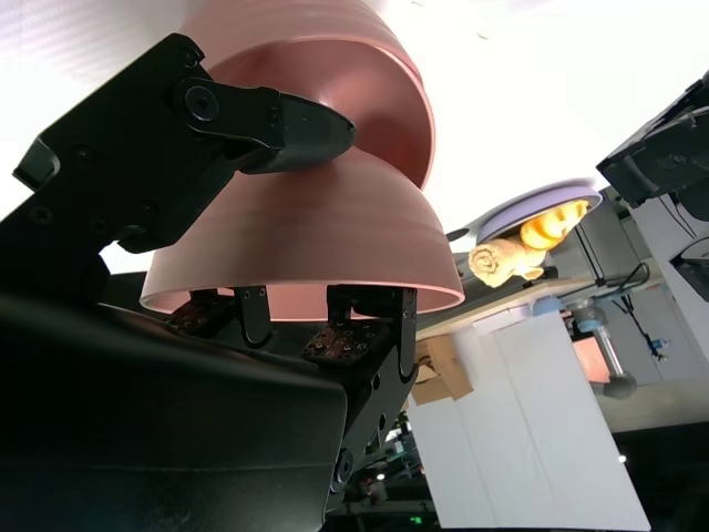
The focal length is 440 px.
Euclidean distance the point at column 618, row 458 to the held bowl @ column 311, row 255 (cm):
207.9
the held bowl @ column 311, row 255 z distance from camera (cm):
11.2
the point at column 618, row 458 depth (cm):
173.0
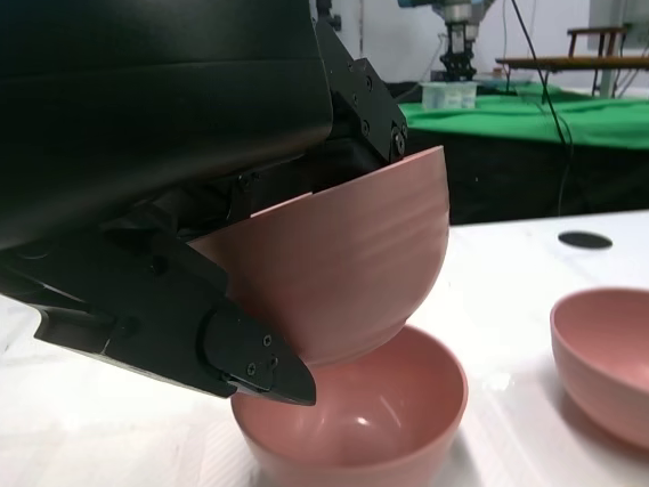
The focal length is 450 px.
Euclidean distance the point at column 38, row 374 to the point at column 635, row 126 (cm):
98.5
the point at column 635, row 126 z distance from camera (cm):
82.3
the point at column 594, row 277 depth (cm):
44.0
